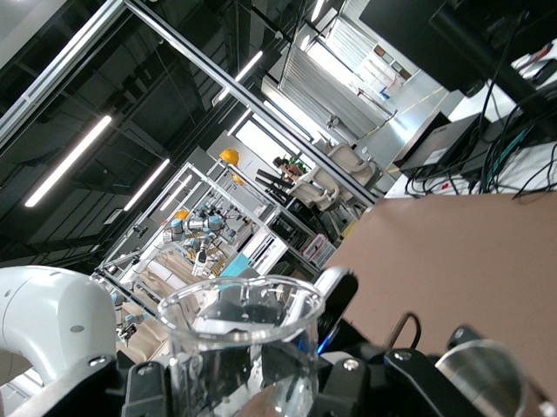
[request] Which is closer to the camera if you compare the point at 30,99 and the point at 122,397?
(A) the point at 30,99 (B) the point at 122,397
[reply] B
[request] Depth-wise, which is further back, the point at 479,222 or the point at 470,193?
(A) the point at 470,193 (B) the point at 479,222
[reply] A
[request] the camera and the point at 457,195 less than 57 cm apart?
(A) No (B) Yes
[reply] A
